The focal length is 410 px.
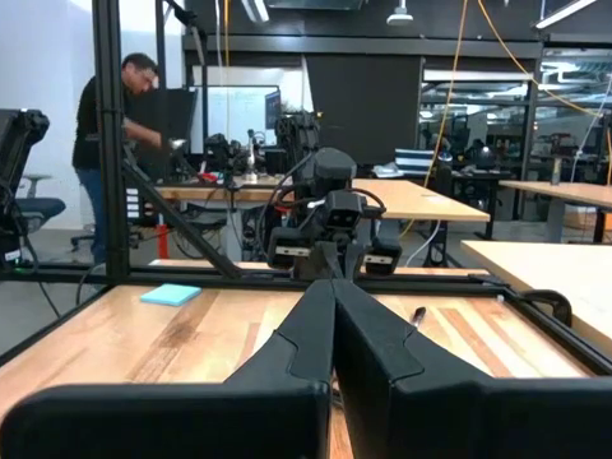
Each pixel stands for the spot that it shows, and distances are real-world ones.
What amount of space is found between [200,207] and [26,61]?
8.340 feet

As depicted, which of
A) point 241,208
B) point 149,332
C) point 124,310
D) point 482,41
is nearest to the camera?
point 149,332

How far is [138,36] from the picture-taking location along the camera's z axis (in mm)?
3608

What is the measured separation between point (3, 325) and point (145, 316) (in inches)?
7.93

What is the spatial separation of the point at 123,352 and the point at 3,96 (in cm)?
399.6

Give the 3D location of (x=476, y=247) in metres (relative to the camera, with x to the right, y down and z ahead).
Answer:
(0.453, 0.049, 1.110)

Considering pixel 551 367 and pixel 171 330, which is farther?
pixel 171 330

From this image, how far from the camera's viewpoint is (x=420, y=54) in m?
4.13

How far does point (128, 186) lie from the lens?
75.4 cm

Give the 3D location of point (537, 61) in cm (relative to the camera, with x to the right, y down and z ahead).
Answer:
(229.4, -166.2, 410.1)

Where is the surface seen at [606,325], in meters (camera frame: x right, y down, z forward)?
(0.457, 0.146, 0.630)

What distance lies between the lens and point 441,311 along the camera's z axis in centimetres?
69.3

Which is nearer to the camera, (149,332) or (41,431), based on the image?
(41,431)

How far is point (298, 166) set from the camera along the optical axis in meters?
0.73

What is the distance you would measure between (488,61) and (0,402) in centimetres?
468.3

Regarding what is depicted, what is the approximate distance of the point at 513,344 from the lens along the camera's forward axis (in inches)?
22.80

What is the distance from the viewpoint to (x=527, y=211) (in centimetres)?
434.6

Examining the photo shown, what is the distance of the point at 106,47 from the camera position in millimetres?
676

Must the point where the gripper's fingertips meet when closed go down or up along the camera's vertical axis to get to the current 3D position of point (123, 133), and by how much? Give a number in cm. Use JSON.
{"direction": "up", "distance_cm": 18.6}

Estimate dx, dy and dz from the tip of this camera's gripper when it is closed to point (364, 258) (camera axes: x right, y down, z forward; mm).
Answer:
(70, 21, 464)

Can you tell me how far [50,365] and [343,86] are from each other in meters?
4.08

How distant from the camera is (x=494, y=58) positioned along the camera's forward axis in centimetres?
414.6

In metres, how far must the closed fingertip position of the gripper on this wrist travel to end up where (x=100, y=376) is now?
0.47

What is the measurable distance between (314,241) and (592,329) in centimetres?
44.9

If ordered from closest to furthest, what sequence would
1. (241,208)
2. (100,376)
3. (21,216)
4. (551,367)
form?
(100,376), (551,367), (21,216), (241,208)

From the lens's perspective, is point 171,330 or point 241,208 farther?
point 241,208

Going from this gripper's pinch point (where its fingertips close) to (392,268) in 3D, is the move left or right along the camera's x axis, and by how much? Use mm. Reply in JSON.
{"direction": "right", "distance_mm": 117}
